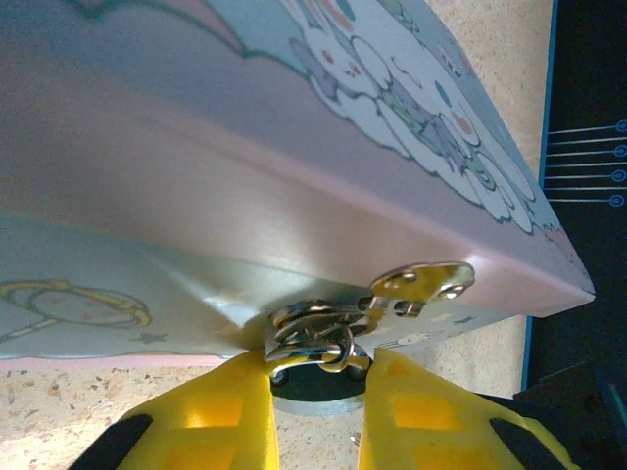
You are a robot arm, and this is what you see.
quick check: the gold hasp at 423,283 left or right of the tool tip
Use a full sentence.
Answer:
Measured against the claw, the gold hasp at 423,283 lies right.
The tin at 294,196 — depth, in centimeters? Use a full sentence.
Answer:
The tin at 294,196 has a depth from the camera of 4.2 cm.
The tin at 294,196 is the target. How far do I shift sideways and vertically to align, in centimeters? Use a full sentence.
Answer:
Lining the jaws up with the tin at 294,196 requires a translation of 0.3 cm left and 5.7 cm up.
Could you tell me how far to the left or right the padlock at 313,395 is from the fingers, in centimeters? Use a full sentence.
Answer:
Centering the tool tip on the padlock at 313,395 calls for a sideways translation of 0.1 cm left.
